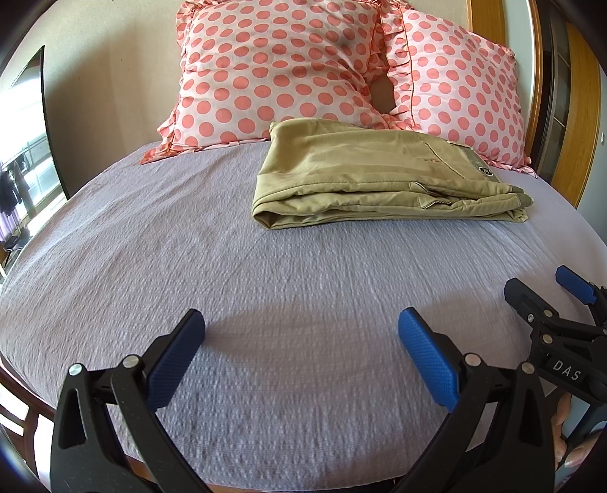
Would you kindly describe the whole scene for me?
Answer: A folded khaki-green piece of clothing lies in front of two pink pillows with coral polka dots and ruffled edges. Black gripper fingers with blue pads reach in from the bottom, and another black gripper with a blue pad is partly visible at the right, near someone's hand.
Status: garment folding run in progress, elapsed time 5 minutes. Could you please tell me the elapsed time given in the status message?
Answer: The elapsed time is 5 minutes.
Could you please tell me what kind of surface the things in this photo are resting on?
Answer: They are resting on a bed covered with a pale lilac-grey sheet.
How far is the spot at pixel 472,138 from where the picture was taken?
Answer: approx. 35.0 cm
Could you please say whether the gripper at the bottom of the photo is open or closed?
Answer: It is open.
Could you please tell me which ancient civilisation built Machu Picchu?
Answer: Machu Picchu was built by the Inca civilisation.
